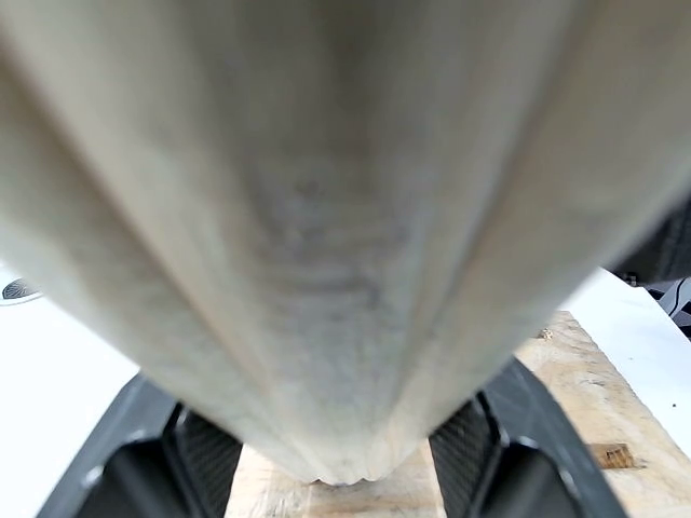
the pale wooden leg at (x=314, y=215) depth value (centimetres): 3.8
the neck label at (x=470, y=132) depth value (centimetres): Neck label not found
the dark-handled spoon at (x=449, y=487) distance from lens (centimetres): No dark-handled spoon in this image
